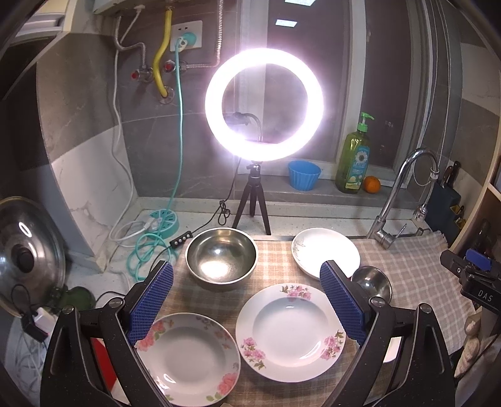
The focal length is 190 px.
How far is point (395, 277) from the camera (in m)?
0.384
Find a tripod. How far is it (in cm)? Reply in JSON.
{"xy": [253, 188], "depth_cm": 49.7}
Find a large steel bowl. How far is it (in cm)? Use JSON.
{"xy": [221, 256], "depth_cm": 41.1}
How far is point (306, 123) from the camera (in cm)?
40.0
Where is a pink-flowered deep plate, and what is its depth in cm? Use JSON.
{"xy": [291, 335], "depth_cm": 29.4}
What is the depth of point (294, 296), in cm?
34.8
